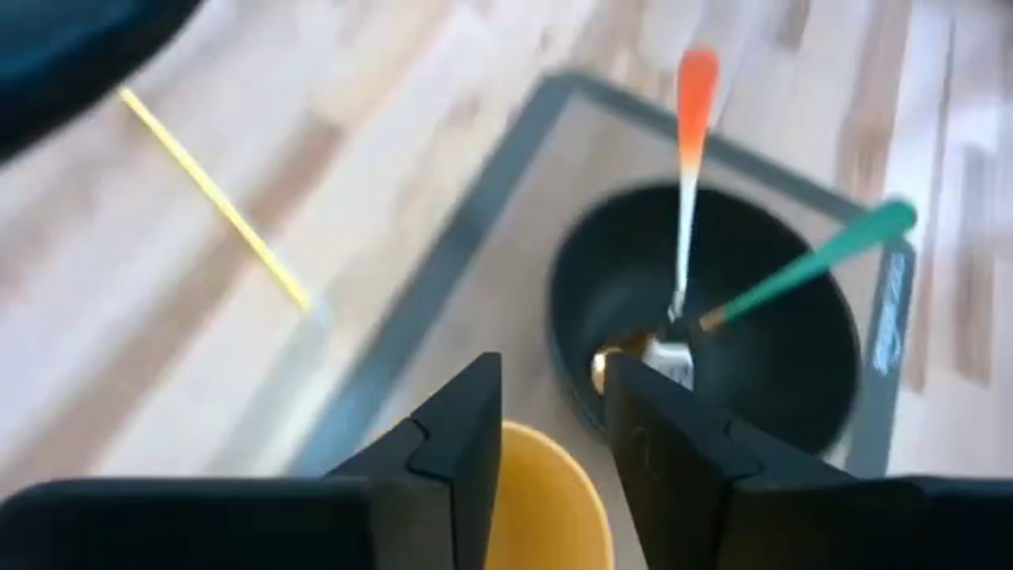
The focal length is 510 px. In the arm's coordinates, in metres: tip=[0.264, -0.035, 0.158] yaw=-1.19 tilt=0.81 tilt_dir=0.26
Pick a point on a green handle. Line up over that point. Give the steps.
Green handle: pixel (884, 224)
Where the gripper would land: (490, 475)
Gap right in the image ≈ 0.175 m
Gap up in the image ≈ 0.100 m
Image right, in the arm's axes = (cos(yaw), sin(yaw)) = (cos(-1.19), sin(-1.19)) = (0.372, -0.928)
Image up, in the arm's axes = (-sin(yaw), cos(yaw)) = (0.928, 0.372)
Move = gap right · image right + gap up · image up = 0.175 · (0.372, -0.928) + 0.100 · (0.928, 0.372) = (0.158, -0.125) m
Goal = tip + move = (0.264, -0.035) + (0.158, -0.125) = (0.422, -0.160) m
Length of the move = √(0.158² + (-0.125)²) = 0.201 m
Lined up before the move (within 0.02 m)? 0.201 ≥ 0.02, so no
